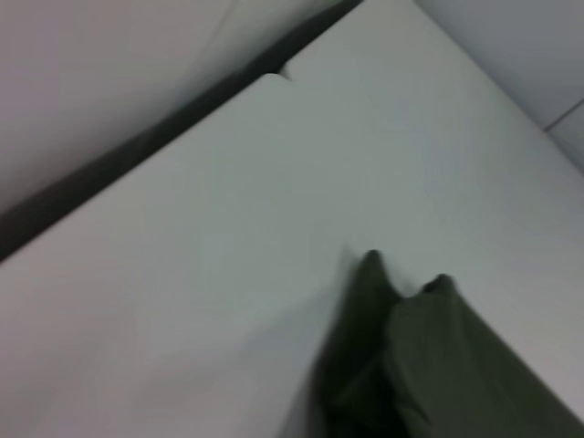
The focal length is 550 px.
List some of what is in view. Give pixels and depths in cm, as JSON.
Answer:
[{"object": "shirt", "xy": [429, 356], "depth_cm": 35.7}]

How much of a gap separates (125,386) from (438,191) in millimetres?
364

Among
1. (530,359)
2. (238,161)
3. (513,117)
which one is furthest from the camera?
(513,117)

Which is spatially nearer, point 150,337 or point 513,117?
point 150,337

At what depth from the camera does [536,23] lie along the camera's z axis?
0.906 metres

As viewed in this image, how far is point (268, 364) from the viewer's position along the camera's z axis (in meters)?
0.302

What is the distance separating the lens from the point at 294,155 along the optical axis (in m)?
0.413

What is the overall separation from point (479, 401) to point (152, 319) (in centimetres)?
21.8

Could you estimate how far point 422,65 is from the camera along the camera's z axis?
2.503 feet

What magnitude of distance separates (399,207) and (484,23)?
620 millimetres

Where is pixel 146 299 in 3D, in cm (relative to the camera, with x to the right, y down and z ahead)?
(-7.1, 3.9, 28.3)

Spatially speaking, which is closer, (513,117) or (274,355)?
(274,355)

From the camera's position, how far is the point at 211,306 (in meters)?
0.300

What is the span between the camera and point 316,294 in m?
0.347

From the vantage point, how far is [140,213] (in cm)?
30.9

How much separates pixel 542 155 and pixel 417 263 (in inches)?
22.50

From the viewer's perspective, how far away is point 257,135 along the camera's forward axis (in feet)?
1.312

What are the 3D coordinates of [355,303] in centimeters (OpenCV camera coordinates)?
(4.5, 5.2, 36.1)
